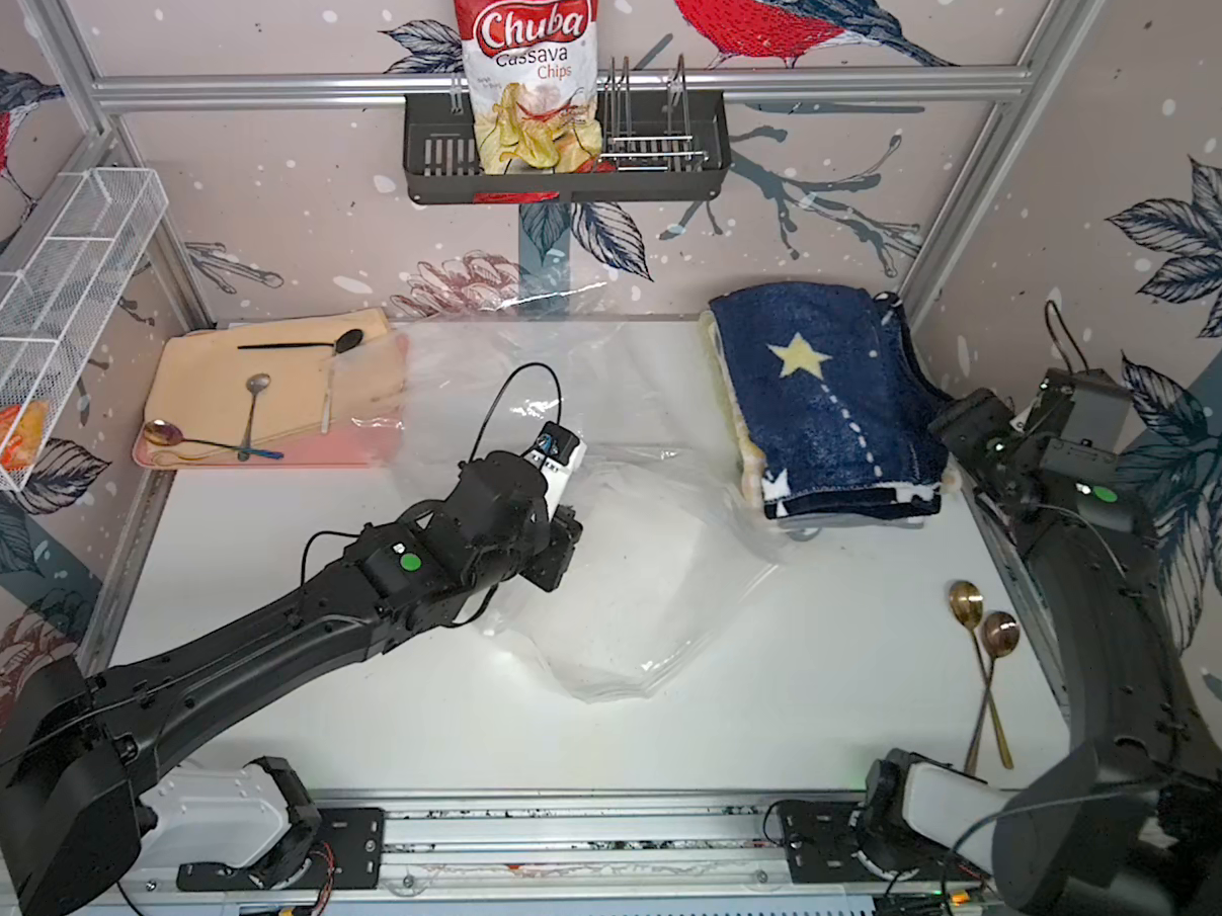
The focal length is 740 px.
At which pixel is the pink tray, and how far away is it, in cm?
(319, 388), 114.6 cm
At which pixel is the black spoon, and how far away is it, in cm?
(347, 340), 120.3 cm
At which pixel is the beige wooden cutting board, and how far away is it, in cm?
(323, 369), 116.7 cm
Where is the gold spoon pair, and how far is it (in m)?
(965, 600), 0.899 m
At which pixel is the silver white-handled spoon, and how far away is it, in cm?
(333, 357), 116.6 cm
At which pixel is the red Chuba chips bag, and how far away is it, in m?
(530, 51), 0.831 m
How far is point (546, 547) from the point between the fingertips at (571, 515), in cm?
10.1
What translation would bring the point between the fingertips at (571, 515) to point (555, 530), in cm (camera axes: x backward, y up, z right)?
10.2, 0.5, -2.2
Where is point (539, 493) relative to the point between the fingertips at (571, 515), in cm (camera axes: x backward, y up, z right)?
19.4, 5.3, -4.0
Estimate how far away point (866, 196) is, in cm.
112.7
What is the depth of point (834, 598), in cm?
91.1
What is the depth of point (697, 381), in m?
1.150
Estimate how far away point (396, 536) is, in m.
0.576
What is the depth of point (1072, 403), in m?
0.591
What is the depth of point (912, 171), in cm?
110.1
